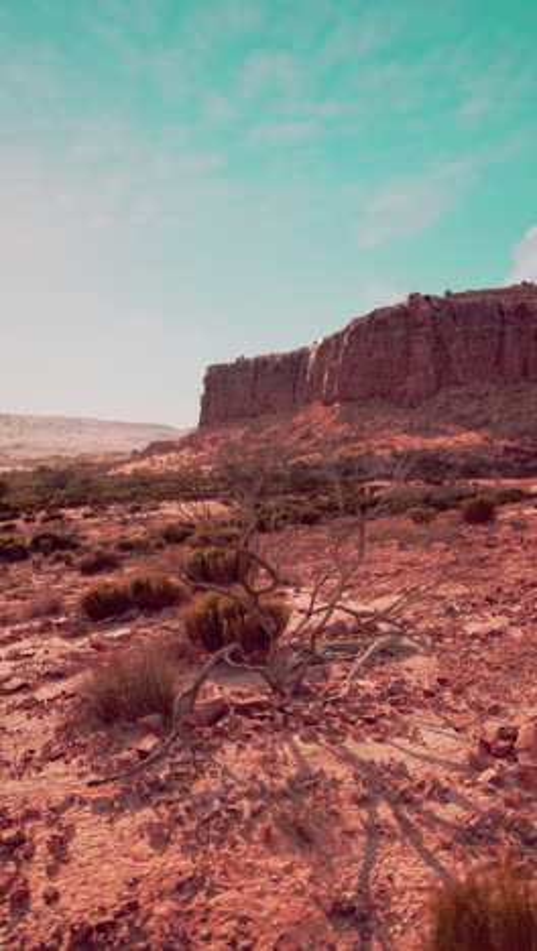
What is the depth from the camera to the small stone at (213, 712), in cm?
443.0
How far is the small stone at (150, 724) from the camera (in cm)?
423.8
